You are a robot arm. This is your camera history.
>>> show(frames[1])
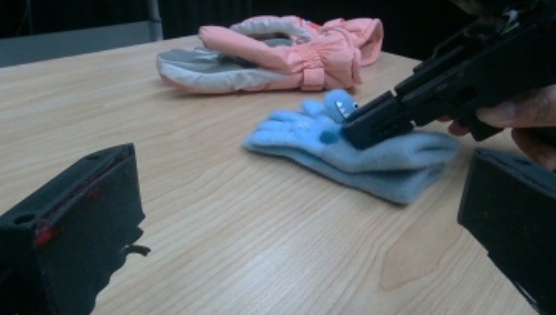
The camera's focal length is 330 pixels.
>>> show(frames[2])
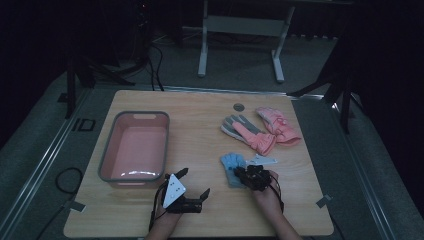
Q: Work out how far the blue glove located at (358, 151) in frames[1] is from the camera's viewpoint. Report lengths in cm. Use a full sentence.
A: The photo places the blue glove located at (358, 151) in frames[1] at a depth of 21.8 cm.
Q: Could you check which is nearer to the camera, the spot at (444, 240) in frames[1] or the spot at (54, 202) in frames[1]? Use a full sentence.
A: Of the spot at (444, 240) in frames[1] and the spot at (54, 202) in frames[1], the shallower in depth is the spot at (54, 202) in frames[1].
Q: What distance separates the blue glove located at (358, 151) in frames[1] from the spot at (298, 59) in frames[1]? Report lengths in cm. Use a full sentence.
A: Measured in 3D, the distance from the blue glove located at (358, 151) in frames[1] to the spot at (298, 59) in frames[1] is 14.8 cm.
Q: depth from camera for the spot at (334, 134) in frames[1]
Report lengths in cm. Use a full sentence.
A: The camera sees the spot at (334, 134) in frames[1] at a depth of 22.5 cm.
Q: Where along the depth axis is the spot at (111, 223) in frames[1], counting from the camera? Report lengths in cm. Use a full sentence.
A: Seen from the camera, the spot at (111, 223) in frames[1] lies at a depth of 7.7 cm.
